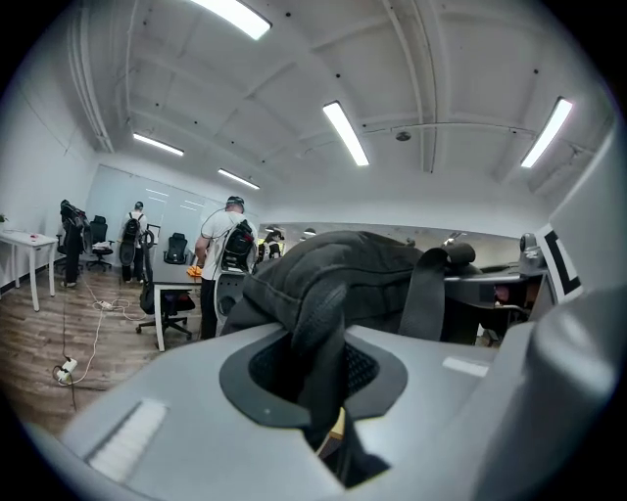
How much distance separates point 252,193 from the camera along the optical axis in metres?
4.867

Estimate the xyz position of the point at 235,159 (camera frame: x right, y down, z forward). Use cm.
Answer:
(-209.0, -251.7, 355.0)

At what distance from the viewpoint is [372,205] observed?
319.3 cm

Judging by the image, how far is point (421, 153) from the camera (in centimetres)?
212.2

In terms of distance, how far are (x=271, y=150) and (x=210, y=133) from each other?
1.621m

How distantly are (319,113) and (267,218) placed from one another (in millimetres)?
3817

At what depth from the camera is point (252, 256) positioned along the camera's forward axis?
4.006ft

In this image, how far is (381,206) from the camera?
3.072 metres

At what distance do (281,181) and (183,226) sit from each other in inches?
129.92

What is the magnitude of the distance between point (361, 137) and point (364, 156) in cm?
95.4

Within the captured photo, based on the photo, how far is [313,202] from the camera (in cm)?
415.4

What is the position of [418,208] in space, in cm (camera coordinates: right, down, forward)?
(227.5, -81.0, 261.2)

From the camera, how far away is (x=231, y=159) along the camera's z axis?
3630 millimetres

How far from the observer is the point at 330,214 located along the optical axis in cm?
379.2

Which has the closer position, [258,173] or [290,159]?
[290,159]

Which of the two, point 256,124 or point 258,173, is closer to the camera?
point 256,124

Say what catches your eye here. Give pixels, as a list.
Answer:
- padded black shoulder strap [323,334]

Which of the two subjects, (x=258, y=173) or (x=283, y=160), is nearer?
(x=283, y=160)
